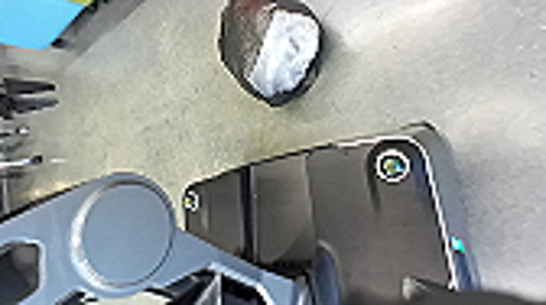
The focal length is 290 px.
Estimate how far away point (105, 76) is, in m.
1.630
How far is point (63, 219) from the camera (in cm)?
29.9
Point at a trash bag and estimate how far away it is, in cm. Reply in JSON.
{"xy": [271, 43], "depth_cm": 75.0}
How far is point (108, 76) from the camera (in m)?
1.606
